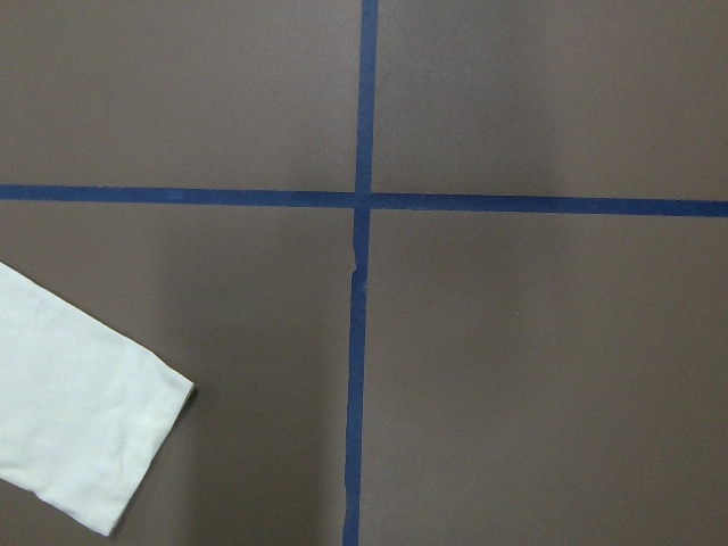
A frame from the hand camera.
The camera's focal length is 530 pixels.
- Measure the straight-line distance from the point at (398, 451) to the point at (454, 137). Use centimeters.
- 19.9 centimeters
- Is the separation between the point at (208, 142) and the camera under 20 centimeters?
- nope
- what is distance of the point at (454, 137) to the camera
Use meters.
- 0.329 meters
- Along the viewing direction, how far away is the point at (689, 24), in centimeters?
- 32.2 centimeters
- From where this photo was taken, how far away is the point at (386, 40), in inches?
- 13.1 inches
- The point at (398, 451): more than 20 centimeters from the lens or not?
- yep
